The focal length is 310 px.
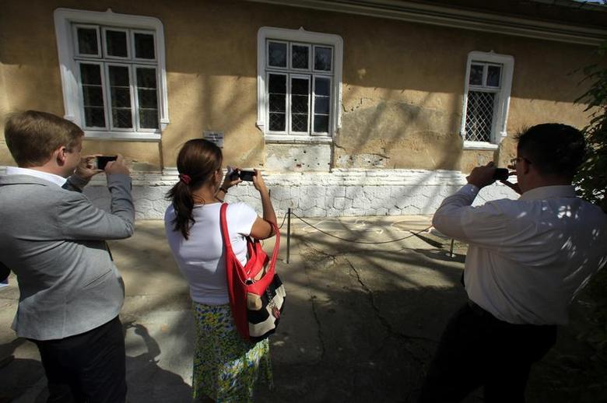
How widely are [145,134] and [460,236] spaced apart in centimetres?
602

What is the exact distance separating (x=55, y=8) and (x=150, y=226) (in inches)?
155

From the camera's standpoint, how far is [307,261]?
14.7 ft

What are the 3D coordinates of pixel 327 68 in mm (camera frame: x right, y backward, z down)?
(499, -6598, -2803)

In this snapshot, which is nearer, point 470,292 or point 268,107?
point 470,292

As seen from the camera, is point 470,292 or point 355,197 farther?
point 355,197

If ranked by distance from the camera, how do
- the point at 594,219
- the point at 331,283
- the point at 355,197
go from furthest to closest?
the point at 355,197, the point at 331,283, the point at 594,219

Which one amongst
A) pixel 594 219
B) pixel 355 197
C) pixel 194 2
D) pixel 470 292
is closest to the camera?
pixel 594 219

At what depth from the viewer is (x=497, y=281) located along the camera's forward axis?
1.40 meters

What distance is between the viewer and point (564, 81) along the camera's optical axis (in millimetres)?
7613

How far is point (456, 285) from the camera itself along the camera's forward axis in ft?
12.7

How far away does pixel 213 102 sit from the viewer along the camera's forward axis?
19.9 ft

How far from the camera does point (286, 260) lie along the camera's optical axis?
4418mm

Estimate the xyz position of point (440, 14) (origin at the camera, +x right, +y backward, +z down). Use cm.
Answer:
(279, -642, -383)

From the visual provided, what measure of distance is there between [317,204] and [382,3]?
413cm

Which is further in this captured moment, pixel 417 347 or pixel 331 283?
pixel 331 283

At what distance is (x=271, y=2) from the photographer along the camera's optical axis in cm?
581

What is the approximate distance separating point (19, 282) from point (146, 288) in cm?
234

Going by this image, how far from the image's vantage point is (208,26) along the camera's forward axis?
18.8ft

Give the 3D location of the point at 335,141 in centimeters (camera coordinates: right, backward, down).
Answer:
(69, -672, -129)

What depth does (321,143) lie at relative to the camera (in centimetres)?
670

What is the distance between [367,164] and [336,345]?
4.90m

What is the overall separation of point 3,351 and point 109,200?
369cm
